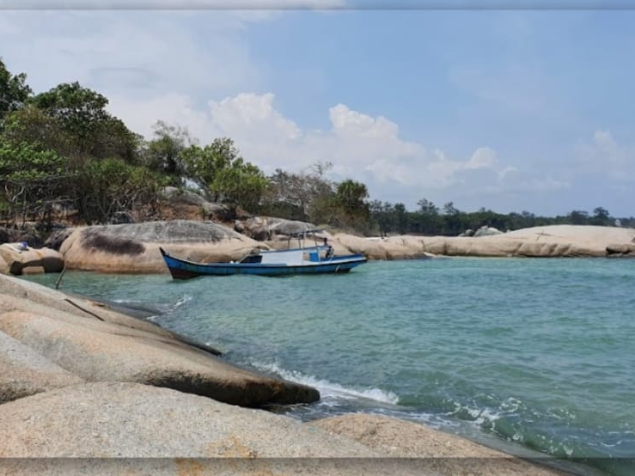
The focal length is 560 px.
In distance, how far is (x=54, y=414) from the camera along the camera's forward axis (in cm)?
230

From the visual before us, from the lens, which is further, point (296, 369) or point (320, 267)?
point (320, 267)

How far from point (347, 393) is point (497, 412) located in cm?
160

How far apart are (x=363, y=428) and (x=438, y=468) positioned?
0.87 metres

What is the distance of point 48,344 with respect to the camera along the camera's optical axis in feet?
13.1

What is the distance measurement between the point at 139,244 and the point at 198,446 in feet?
73.0

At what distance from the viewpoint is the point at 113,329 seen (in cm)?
545

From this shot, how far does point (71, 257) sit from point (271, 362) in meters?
18.3

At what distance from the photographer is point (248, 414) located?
103 inches

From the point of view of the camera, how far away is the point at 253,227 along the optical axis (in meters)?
35.9

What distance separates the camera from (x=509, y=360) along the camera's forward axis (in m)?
7.90

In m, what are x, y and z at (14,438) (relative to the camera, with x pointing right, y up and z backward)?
(-1.21, -0.80, -2.14)

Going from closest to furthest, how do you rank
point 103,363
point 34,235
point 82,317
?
point 103,363 < point 82,317 < point 34,235

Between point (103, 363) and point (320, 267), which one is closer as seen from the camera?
point (103, 363)

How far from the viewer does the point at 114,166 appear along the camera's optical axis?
3149 centimetres

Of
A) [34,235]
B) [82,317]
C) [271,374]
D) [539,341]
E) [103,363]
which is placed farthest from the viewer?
[34,235]

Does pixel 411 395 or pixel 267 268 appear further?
pixel 267 268

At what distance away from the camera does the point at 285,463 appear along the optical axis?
2180 mm

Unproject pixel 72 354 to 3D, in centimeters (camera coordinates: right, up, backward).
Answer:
(-178, -85, -395)

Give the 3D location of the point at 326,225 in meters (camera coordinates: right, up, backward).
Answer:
(0.67, 0.95, -42.73)

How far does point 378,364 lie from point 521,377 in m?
1.76

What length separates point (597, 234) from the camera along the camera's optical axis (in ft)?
99.9

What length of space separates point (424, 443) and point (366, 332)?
627cm
